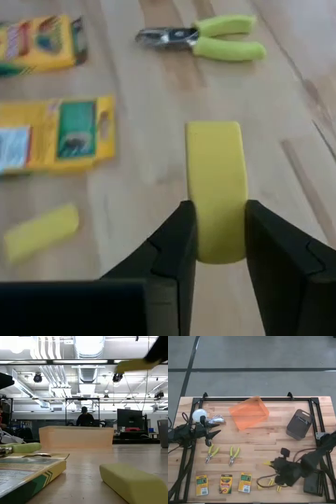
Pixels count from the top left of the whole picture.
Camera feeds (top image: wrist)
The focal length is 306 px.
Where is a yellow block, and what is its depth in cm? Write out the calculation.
Location: (215, 202)
Edge pixels: (215, 121), (220, 263)
Size in the image = sqrt((220 - 215)^2 + (263 - 121)^2) = 142 px
Actual size: about 5.4 cm
Distance = focal length * actual size / size in the image = 306 * 5.4 / 142 = 11.6 cm
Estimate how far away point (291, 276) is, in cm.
7.0
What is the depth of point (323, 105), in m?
0.31
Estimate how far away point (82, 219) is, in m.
0.24
